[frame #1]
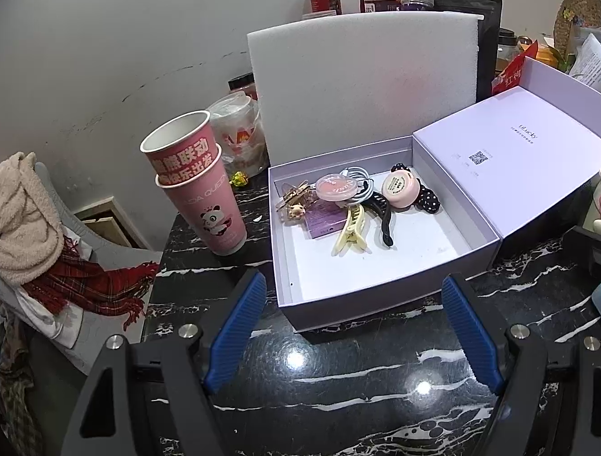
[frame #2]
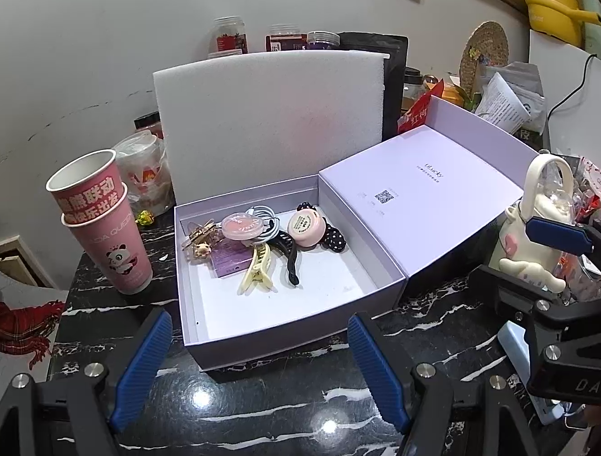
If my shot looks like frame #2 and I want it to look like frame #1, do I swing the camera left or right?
Left.
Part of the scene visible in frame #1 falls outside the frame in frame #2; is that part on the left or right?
Left.
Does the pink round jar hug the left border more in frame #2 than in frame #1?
Yes.
